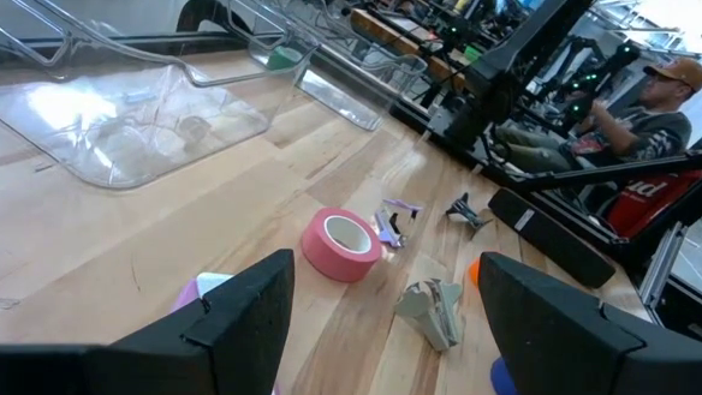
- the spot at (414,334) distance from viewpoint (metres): 0.301
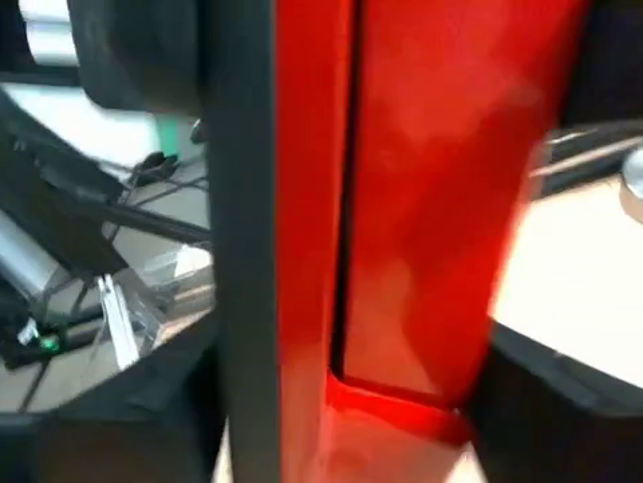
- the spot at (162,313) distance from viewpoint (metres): 0.630
